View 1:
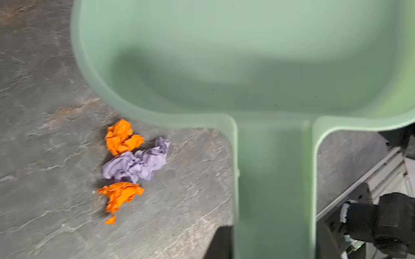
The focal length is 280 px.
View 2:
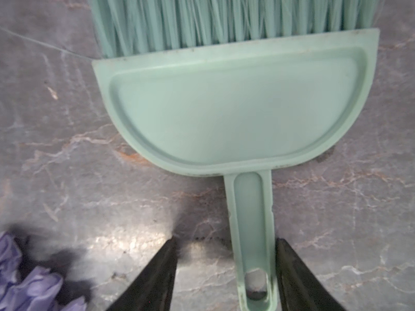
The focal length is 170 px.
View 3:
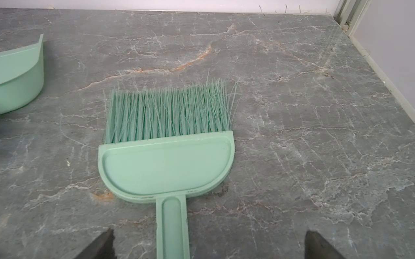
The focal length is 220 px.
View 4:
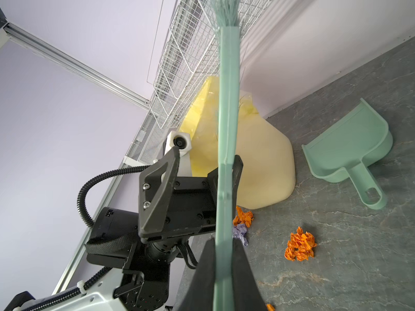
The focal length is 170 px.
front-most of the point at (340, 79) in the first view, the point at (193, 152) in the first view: The point at (340, 79) in the first view.
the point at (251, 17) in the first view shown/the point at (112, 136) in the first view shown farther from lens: The point at (112, 136) in the first view shown.
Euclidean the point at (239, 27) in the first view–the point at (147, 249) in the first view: 28.9 centimeters.
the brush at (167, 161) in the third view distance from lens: 19.6 centimeters.
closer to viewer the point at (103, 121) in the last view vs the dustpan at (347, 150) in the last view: The dustpan at (347, 150) in the last view.
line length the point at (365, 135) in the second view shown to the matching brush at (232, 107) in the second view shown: 7.0 centimeters.
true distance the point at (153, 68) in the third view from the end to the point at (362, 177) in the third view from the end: 11.5 centimeters.
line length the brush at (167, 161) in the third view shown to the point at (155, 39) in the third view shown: 19.6 centimeters.
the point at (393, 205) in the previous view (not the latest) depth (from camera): 18.2 centimeters.
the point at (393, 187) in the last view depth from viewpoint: 23.3 centimeters.
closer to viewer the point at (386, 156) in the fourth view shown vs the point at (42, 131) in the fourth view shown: The point at (386, 156) in the fourth view shown.
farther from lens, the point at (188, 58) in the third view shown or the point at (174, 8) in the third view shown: The point at (174, 8) in the third view shown.
